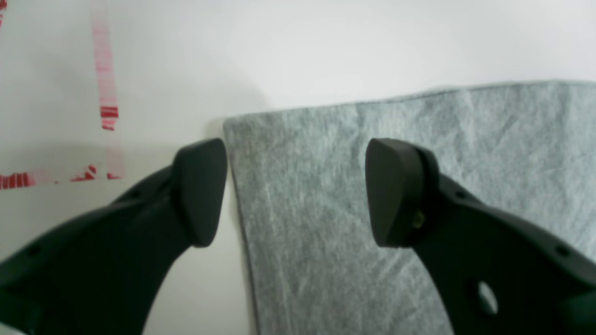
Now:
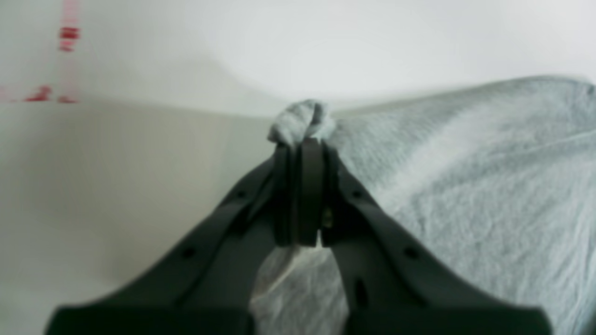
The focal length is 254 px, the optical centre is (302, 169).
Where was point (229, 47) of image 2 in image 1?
[255, 102]
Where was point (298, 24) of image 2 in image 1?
[320, 68]
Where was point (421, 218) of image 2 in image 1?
hidden
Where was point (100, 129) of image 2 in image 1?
hidden
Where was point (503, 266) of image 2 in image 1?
hidden
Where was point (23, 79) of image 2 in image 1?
[72, 161]
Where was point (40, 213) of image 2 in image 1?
hidden
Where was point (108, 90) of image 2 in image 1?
[149, 161]
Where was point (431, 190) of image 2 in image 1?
hidden
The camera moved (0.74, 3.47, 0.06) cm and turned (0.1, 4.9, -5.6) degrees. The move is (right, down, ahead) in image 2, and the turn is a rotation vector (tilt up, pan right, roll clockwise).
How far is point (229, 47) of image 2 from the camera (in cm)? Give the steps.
In image 1: (255, 102)
Lens distortion: small
With the camera's turn undone = (255, 102) rotated by (-0.1, -4.9, 5.6) degrees = (239, 96)
Shift in y = 96 - 47 = 49 px
Pixels from centre = 96 - 169 = -73 px
Depth = (focal length * move down - pixels from centre * move ahead) / shift = (254 * 3.47 - (-73) * 0.06) / 49 = (881.38 - (-4.38)) / 49 = 885.76 / 49 = 18.1 cm
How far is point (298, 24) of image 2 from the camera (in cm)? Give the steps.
In image 1: (320, 68)
Lens distortion: small
With the camera's turn undone = (320, 68) rotated by (-0.1, -4.9, 5.6) degrees = (308, 70)
Shift in y = 70 - 24 = 46 px
Pixels from centre = 70 - 169 = -99 px
Depth = (focal length * move down - pixels from centre * move ahead) / shift = (254 * 3.47 - (-99) * 0.06) / 46 = (881.38 - (-5.94)) / 46 = 887.32 / 46 = 19.3 cm
